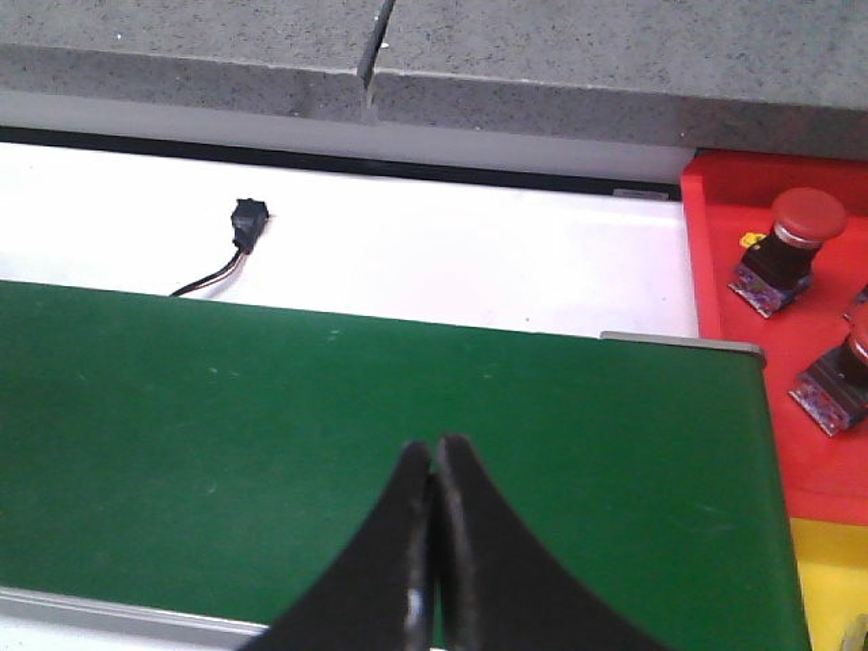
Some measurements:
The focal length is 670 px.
Prompt: If a curtain were drawn across the photo starting from the left edge, would the red tray located at (730, 189) be hidden before the centre is?
Response: No.

Prompt: With respect to the red button located at (809, 213), does a leftward slide of the gripper in the camera image move it toward it or away from it?
Response: Away from it.

